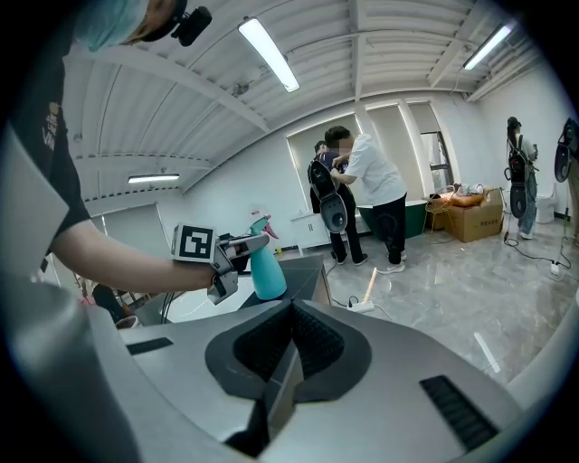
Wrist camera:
the spot at (325,231) camera distance - 2.47 meters
the spot at (384,295) depth value - 1.08 meters
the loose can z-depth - not found
